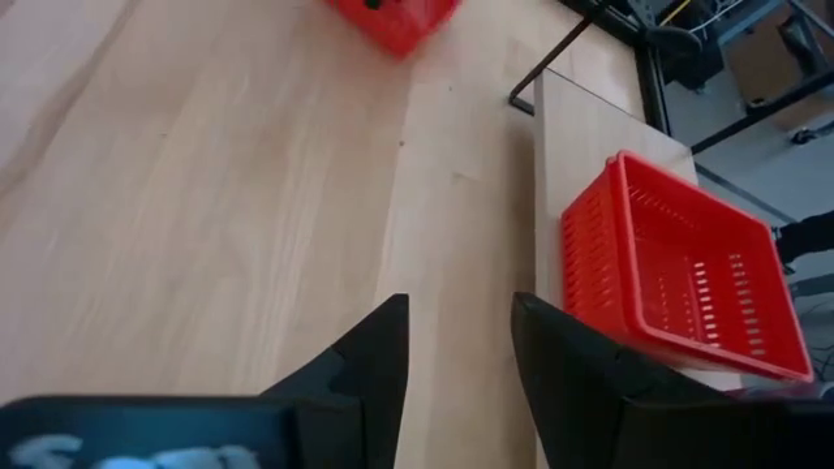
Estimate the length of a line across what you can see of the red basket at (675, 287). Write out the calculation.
True size ≈ 16.8 cm
Edges: (563, 215), (801, 338)
Size in pixels = √((801 − 563)² + (338 − 215)²) = 268 px
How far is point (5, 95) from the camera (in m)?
0.209
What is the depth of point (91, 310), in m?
0.194
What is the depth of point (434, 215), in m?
0.306
